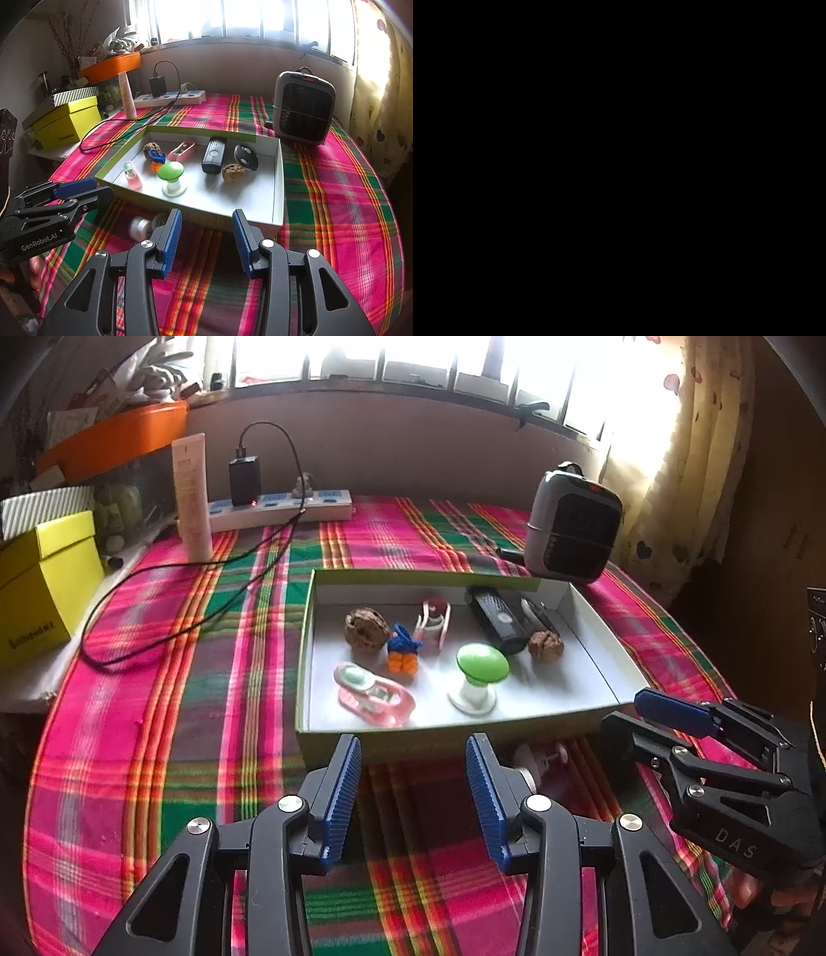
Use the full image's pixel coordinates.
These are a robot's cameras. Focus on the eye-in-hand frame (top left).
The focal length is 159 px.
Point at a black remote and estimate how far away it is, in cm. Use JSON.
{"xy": [214, 154], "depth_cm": 22.1}
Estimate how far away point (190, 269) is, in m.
0.14
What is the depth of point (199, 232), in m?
0.17
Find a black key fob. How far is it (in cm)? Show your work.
Location: (246, 154)
Endpoints: (234, 149), (258, 165)
Span in pixels = √((258 − 234)² + (165 − 149)²) = 29 px
Real span ≈ 4.2 cm
Depth = focal length × real span ÷ span in pixels = 159 × 4.2 ÷ 29 = 23.0 cm
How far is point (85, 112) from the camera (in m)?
0.38
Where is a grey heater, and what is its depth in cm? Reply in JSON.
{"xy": [303, 109], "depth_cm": 22.1}
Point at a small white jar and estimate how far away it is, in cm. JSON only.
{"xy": [140, 227], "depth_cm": 14.5}
